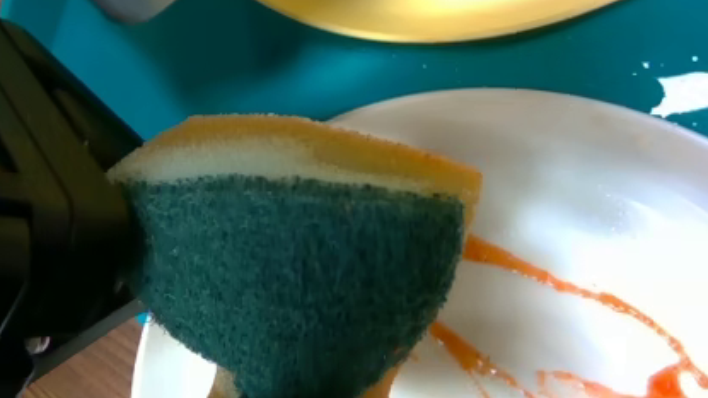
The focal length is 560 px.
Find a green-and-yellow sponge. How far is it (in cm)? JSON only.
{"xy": [299, 275], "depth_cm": 7.6}
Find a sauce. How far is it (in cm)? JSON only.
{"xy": [606, 395], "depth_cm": 13.3}
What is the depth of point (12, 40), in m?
0.10
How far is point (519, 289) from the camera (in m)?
0.14
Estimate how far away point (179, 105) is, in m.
0.19
